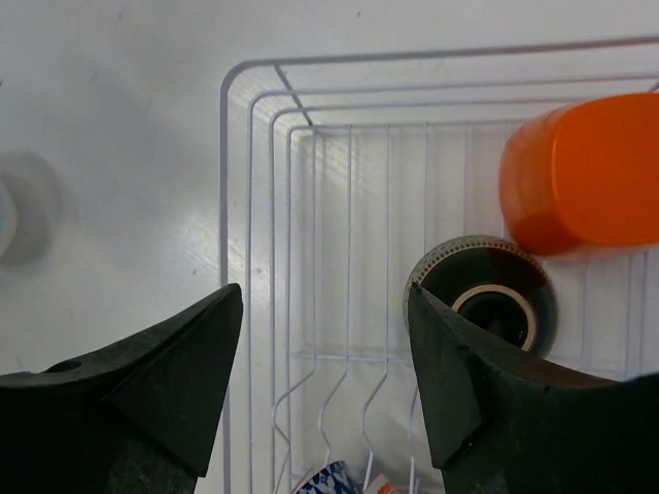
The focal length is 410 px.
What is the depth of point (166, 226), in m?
0.381
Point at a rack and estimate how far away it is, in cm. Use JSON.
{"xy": [360, 159], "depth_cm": 34.8}
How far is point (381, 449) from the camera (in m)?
0.358
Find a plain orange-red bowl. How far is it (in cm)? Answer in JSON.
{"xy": [580, 174], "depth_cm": 22.8}
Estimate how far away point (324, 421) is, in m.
0.366
